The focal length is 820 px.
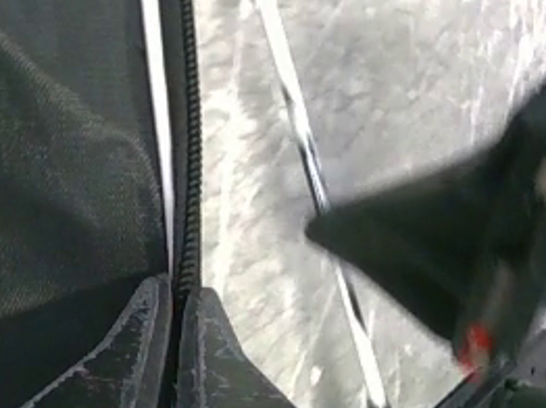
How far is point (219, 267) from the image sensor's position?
355 millimetres

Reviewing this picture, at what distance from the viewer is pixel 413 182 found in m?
0.32

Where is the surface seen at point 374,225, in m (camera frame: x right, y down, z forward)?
(0.040, 0.009, 0.327)

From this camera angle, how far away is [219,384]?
0.10m

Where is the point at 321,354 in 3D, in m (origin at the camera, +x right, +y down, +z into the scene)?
(0.024, 0.076, 0.416)

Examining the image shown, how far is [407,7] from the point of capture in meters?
0.47

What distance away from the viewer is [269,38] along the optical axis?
375mm

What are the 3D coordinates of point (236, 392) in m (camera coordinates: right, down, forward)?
(-0.004, 0.022, 0.094)

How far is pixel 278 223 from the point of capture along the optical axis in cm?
38.5

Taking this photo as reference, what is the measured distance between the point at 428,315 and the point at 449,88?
22.2 cm

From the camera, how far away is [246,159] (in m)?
0.37

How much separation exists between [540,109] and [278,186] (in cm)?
14.1

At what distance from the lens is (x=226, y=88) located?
1.160ft

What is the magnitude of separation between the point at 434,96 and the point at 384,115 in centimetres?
5.8

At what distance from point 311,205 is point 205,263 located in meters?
0.08

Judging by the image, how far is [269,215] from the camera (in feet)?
1.25
